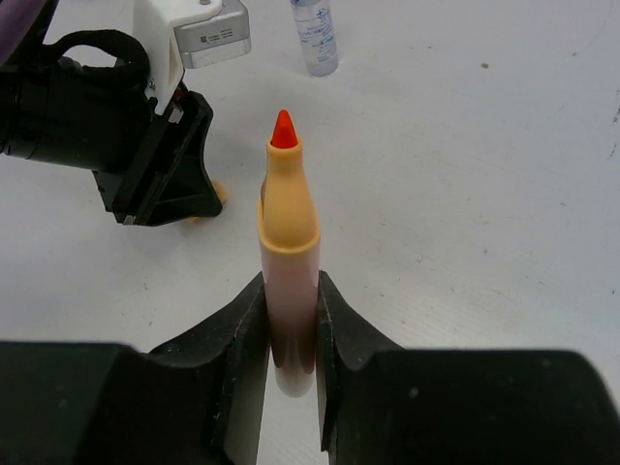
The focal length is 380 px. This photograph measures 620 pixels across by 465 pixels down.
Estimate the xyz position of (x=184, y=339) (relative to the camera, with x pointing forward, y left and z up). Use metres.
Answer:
(0.082, 0.027, -0.022)

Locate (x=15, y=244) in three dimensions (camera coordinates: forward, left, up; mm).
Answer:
(369, 291, -6)

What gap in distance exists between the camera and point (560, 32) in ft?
1.114

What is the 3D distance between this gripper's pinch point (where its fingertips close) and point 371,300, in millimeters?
142

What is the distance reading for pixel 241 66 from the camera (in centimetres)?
40.4

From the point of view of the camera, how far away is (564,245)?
267 mm

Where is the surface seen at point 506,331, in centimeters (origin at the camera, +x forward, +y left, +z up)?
(25.3, -13.1, -6.3)

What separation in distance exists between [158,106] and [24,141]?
0.231 feet

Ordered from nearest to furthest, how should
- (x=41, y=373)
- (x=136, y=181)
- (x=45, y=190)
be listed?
1. (x=41, y=373)
2. (x=136, y=181)
3. (x=45, y=190)

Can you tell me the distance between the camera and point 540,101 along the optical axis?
0.316 m

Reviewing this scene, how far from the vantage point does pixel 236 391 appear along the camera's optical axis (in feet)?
0.223

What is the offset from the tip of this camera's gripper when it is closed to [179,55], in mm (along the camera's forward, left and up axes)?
(52, 64, 114)

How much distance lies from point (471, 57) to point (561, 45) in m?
0.076

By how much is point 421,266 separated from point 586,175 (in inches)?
5.65

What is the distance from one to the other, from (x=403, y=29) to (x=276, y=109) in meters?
0.153

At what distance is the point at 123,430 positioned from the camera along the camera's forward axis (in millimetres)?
34

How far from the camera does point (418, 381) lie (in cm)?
3.2

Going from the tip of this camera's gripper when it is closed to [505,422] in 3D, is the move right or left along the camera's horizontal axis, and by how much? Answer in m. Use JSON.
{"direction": "right", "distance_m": 0.022}

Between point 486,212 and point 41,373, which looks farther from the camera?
point 486,212

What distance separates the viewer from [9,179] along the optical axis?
0.407 metres

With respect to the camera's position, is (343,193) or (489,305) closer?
(489,305)

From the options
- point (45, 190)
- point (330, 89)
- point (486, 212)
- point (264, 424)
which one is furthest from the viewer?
point (45, 190)

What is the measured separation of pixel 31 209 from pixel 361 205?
0.335 meters

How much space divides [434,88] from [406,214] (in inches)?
5.12

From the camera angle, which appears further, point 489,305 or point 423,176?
point 423,176

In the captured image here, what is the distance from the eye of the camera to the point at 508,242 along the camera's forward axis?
27.5 centimetres

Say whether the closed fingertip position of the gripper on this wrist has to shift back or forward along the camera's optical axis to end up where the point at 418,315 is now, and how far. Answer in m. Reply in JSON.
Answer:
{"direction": "forward", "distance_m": 0.119}
